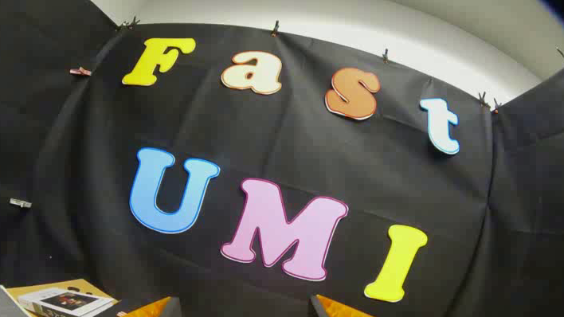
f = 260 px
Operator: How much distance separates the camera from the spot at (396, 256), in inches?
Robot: Approximately 30.2 inches.
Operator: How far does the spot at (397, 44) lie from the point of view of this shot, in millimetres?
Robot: Approximately 1082 millimetres.
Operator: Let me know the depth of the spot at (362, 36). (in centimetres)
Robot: Approximately 109.4 centimetres.
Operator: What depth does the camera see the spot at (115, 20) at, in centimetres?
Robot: Approximately 118.1 centimetres.
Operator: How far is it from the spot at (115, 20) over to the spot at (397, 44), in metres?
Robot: Approximately 1.617 metres.
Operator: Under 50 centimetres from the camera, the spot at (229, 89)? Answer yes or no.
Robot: No.
